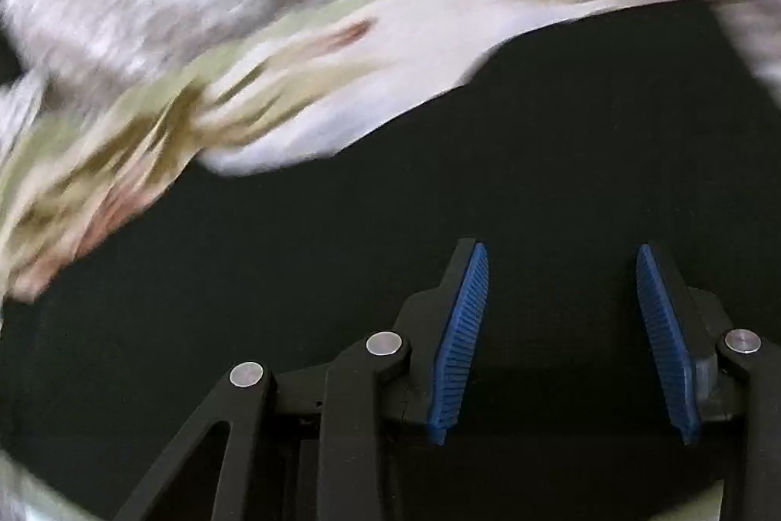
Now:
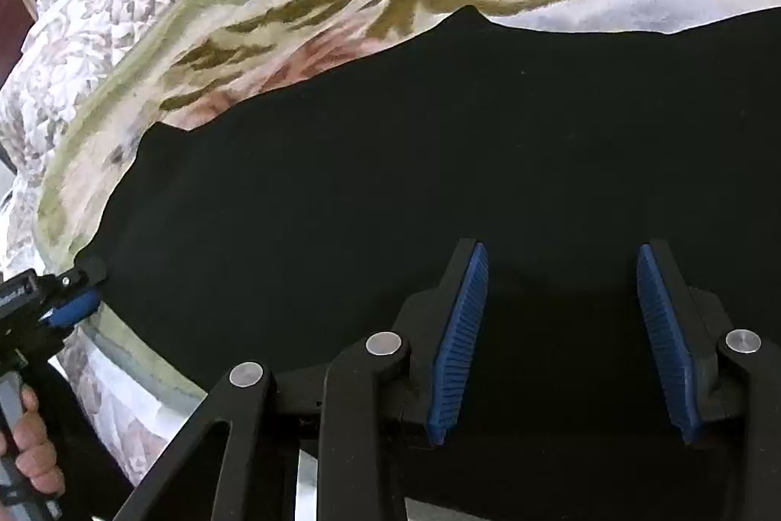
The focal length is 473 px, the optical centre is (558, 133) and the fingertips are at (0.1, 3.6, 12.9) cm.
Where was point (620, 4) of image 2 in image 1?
[313, 125]
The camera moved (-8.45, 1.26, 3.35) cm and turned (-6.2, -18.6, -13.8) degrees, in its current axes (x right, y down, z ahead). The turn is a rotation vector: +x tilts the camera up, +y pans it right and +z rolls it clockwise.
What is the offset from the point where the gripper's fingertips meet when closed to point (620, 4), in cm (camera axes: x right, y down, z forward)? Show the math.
Same point in image 1: (313, 125)
Lens distortion: too large to triangulate
Depth ≈ 26.1 cm
Right of the camera ≈ 3.5 cm
Down from the camera ≈ -7.4 cm
From the fingertips = (right, down, depth) - fingertips = (3.5, -7.4, 26.1) - (0.1, 3.6, 12.9) = (3.4, -11.0, 13.2) cm
Between the fingers? no
